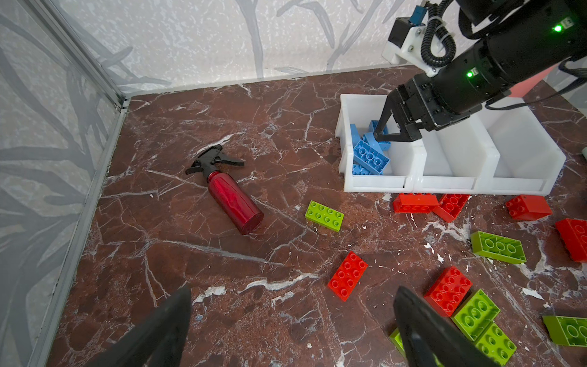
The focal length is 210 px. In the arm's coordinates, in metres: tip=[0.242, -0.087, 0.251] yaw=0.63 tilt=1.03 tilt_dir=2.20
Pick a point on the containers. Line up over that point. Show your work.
Containers: pixel (444, 184)
Going straight down, the gripper lands at: (290, 315)
Offset right in the image ≈ 0.274 m
Offset up in the image ≈ 0.182 m
Image right, in the arm's axes = (cos(yaw), sin(yaw)) = (cos(0.63), sin(0.63)) = (0.808, 0.589)
Image up, in the arm's axes = (-sin(yaw), cos(yaw)) = (-0.589, 0.808)
Move = offset right × image right + offset up × image up = 0.274 × (0.808, 0.589) + 0.182 × (-0.589, 0.808) = (0.114, 0.308) m
Target = tip + move = (0.242, -0.087) + (0.114, 0.308) = (0.356, 0.221) m
Distance to move = √(0.114² + 0.308²) = 0.328 m
Lined up before the move (within 0.02 m)? 0.328 ≥ 0.02, so no
